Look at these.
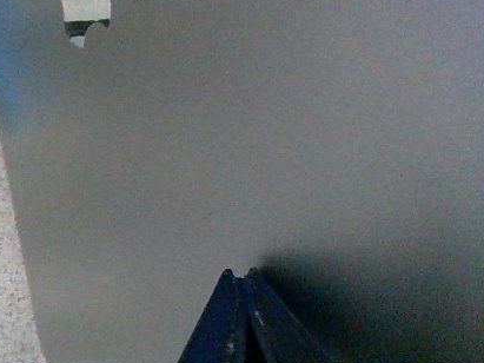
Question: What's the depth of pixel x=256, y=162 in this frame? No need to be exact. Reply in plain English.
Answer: Pixel x=256, y=162 appears at a camera distance of 9 centimeters.

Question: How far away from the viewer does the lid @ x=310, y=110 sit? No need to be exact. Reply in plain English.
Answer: The z-distance from the camera to the lid @ x=310, y=110 is 8 centimeters.

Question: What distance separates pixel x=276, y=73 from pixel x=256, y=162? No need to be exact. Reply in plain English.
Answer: In the real scene, pixel x=276, y=73 and pixel x=256, y=162 are separated by 2 centimeters, point to point.

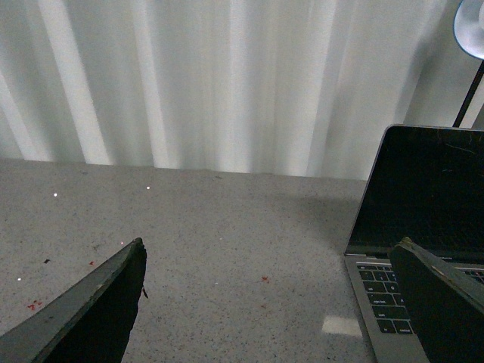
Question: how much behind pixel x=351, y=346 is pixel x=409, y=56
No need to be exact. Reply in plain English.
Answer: Relative to the camera, pixel x=409, y=56 is deeper than pixel x=351, y=346 by 18 centimeters.

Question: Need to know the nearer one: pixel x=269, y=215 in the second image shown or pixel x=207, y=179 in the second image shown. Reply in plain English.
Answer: Between pixel x=269, y=215 in the second image shown and pixel x=207, y=179 in the second image shown, the one more in the foreground is pixel x=269, y=215 in the second image shown.

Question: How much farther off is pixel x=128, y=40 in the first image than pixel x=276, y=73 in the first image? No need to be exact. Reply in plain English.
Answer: The additional distance from the camera to pixel x=128, y=40 in the first image, beyond pixel x=276, y=73 in the first image, is 2 centimeters.

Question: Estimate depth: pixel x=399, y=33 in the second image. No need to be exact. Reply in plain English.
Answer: The camera sees pixel x=399, y=33 in the second image at a depth of 49 centimeters.

